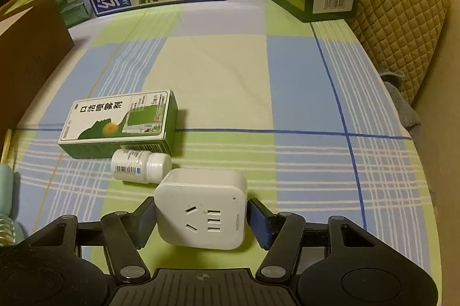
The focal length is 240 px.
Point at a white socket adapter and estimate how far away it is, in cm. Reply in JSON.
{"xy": [200, 206], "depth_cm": 12.5}
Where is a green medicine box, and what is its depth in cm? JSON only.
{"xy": [138, 121], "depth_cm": 20.5}
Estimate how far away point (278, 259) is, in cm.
6.4
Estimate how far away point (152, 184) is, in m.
0.203
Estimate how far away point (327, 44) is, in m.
0.288
